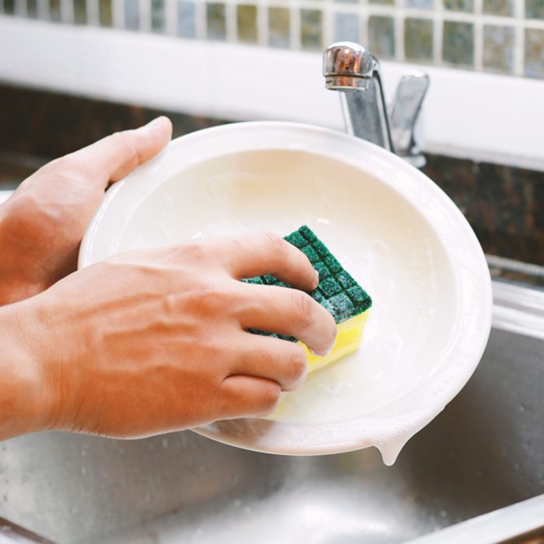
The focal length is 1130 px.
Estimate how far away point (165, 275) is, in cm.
51.5
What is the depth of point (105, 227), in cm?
59.7
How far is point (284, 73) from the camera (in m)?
0.842
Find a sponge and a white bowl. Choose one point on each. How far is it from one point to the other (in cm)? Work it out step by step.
Sponge: at (328, 297), depth ≈ 57.0 cm
White bowl: at (368, 246), depth ≈ 63.5 cm
Offset across the image ≈ 3.8 cm
Depth offset = 63.5 − 57.0 = 6.5 cm
Straight-line distance = √(offset across the image² + depth offset²) = √(3.8² + 6.5²) = 7.5 cm
